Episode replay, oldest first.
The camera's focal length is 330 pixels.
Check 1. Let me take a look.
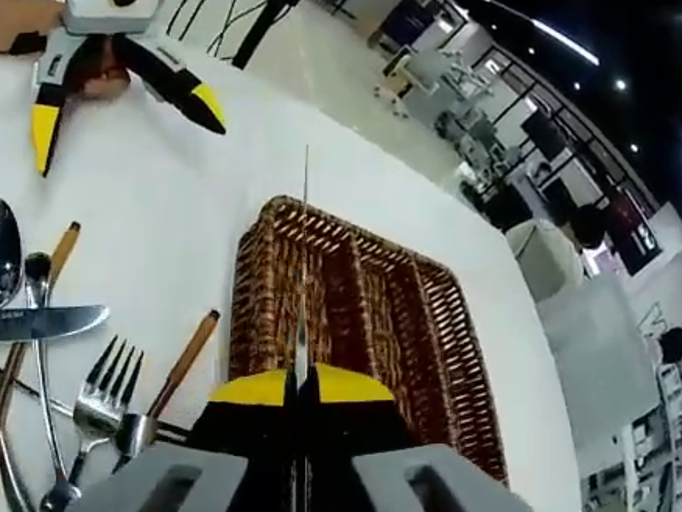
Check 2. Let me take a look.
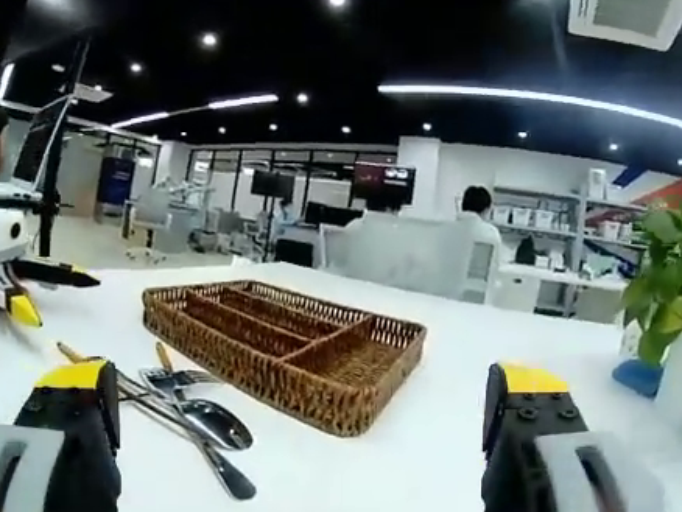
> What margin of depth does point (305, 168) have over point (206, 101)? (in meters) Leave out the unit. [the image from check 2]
1.09
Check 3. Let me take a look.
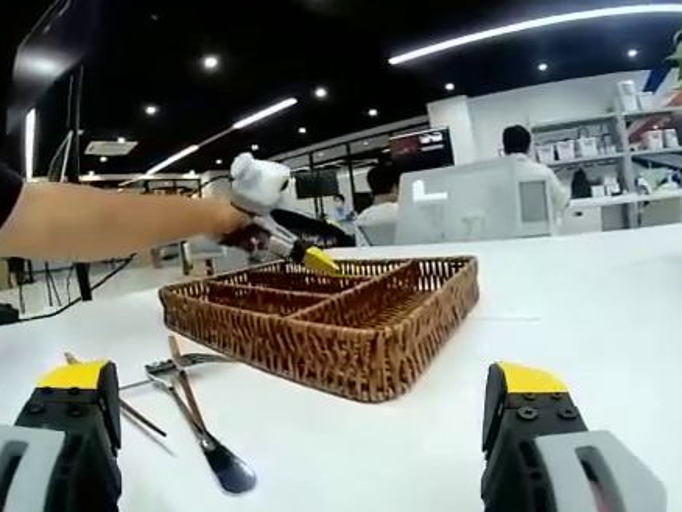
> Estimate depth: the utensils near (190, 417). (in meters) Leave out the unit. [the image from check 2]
0.24
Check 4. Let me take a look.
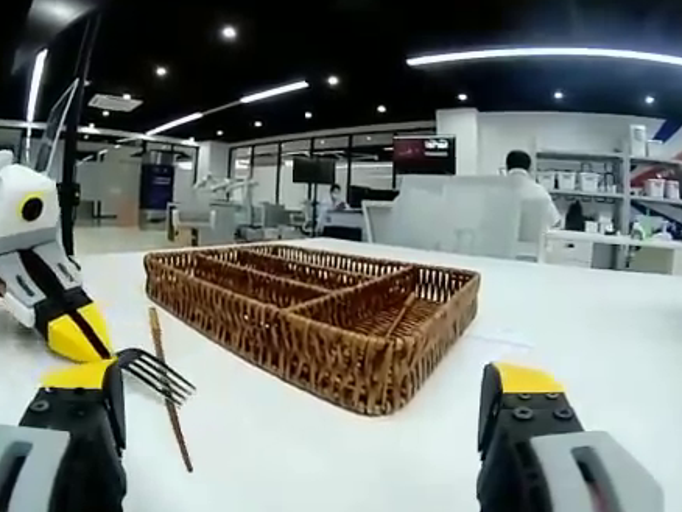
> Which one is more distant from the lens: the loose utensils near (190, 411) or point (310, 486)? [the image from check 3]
loose utensils near (190, 411)
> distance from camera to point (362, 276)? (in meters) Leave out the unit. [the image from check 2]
1.25
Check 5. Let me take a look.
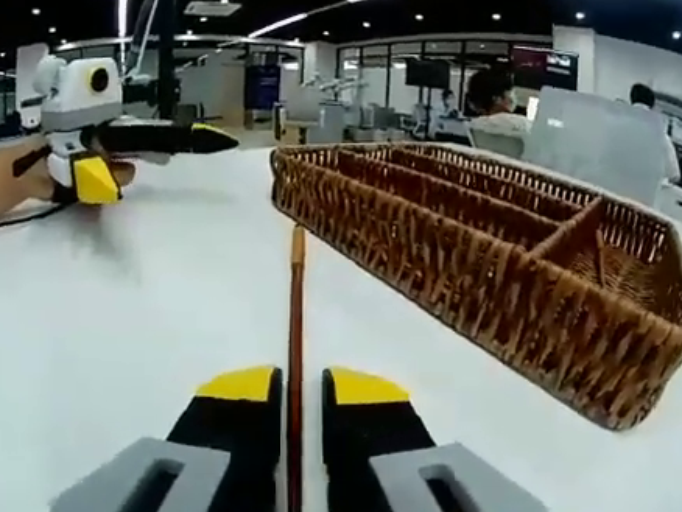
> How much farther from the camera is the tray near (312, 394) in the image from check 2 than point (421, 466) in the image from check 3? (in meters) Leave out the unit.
0.14
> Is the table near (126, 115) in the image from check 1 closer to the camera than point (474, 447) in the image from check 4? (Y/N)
N
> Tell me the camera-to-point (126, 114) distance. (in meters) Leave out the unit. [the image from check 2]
4.79
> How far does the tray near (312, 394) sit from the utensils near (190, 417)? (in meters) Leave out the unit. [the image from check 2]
0.11
